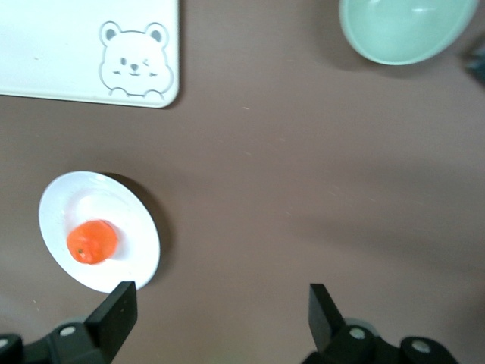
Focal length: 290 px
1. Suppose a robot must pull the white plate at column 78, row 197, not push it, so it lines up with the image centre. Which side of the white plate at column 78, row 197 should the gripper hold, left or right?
right
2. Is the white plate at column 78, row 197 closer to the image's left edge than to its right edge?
yes
